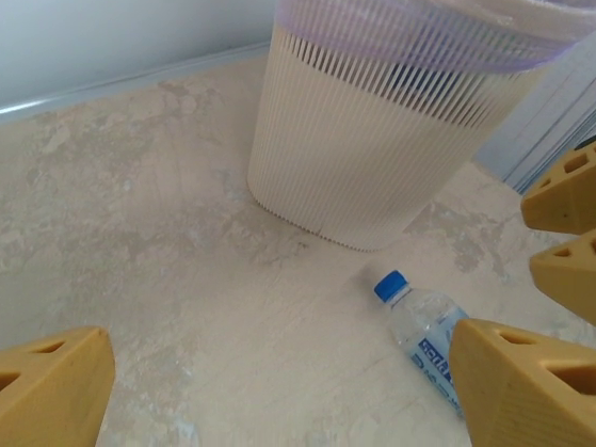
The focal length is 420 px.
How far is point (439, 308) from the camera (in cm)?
38.8
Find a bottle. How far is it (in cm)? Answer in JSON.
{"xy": [423, 316], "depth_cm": 38.4}
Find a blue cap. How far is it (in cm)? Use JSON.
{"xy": [392, 282], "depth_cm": 41.1}
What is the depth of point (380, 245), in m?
0.480
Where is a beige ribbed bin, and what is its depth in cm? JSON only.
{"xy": [365, 132], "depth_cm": 35.6}
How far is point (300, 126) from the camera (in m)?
0.382
